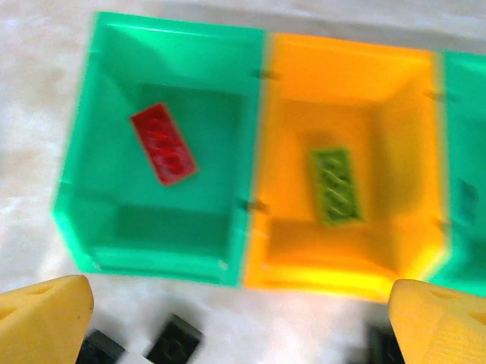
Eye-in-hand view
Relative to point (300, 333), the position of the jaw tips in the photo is higher.
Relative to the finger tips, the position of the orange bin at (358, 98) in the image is higher.
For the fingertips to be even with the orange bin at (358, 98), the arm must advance 0.201 m.
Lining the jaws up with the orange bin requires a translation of 0.104 m right and 0.025 m up.
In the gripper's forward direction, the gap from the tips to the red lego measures 0.160 m.
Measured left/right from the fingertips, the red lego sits 0.059 m left.
